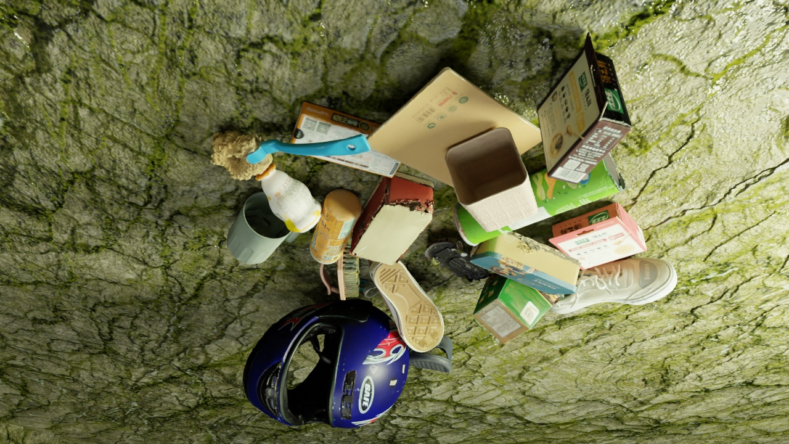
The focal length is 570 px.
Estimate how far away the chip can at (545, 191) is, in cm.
81.8
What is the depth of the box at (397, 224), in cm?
88.3
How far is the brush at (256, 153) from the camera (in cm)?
73.9
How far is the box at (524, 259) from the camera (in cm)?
93.7
